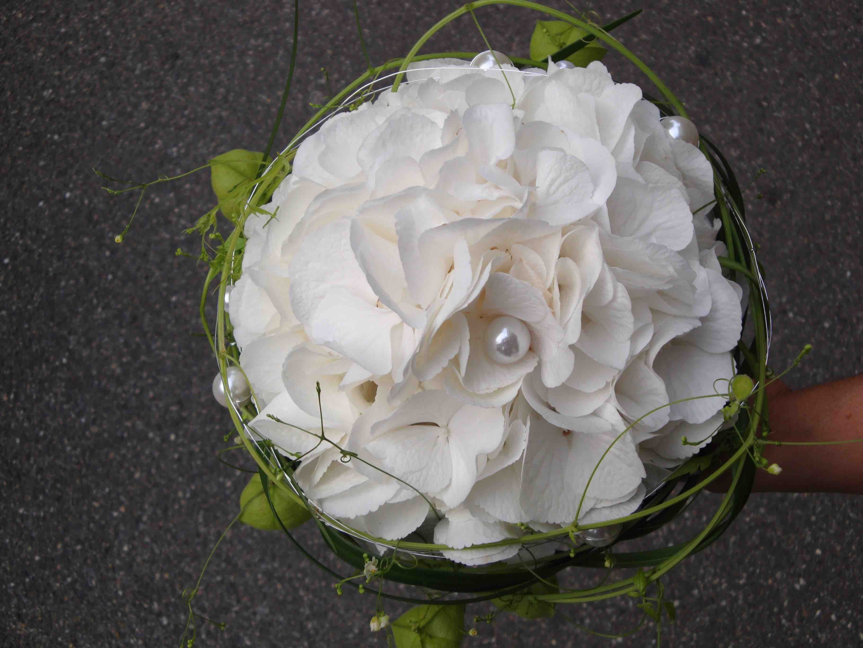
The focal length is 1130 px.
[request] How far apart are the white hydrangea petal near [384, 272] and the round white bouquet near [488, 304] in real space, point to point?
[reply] 0.039 m
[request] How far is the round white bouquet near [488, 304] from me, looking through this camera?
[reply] 0.401 m
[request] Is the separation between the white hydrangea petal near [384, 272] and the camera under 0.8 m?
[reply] yes
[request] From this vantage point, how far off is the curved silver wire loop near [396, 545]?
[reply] 0.442 m
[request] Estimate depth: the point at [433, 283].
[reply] 0.397 m
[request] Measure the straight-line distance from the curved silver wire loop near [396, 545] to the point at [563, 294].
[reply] 0.120 m
